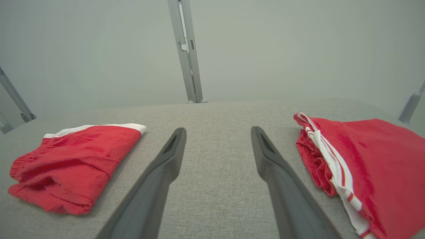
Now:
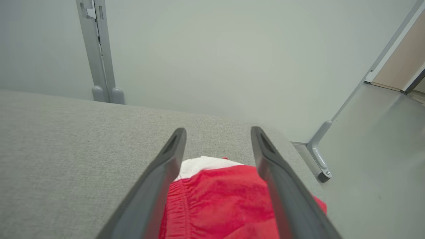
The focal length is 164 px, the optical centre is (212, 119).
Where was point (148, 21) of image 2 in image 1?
[225, 42]
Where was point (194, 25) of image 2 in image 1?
[261, 34]
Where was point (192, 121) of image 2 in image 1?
[284, 102]
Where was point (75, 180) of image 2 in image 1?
[228, 136]
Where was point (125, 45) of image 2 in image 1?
[208, 65]
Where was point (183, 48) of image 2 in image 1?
[254, 55]
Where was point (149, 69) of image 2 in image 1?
[227, 79]
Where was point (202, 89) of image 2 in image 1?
[274, 86]
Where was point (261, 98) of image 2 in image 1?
[335, 83]
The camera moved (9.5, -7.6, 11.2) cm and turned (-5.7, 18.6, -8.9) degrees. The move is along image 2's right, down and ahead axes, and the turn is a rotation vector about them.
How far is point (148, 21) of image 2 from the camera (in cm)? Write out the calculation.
Match in image 1: (225, 42)
Lens distortion: small
With the camera's turn undone = (225, 42) rotated by (5.7, -18.6, 8.9) degrees = (185, 18)
Disparity in x = 185 - 148 = 37 px
Pixels from centre = 185 - 212 = -27 px
Depth = (focal length * move right - pixels from centre * move ahead) / disparity = (164 * 9.5 - (-27) * 11.2) / 37 = (1558 - (-302.4)) / 37 = 1860.4 / 37 = 50.3 cm
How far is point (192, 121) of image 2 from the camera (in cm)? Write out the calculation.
Match in image 1: (284, 102)
Lens distortion: small
With the camera's turn undone = (284, 102) rotated by (5.7, -18.6, 8.9) degrees = (230, 94)
Disparity in x = 230 - 192 = 38 px
Pixels from centre = 230 - 212 = 18 px
Depth = (focal length * move right - pixels from centre * move ahead) / disparity = (164 * 9.5 - 18 * 11.2) / 38 = (1558 - 201.6) / 38 = 1356.4 / 38 = 35.7 cm
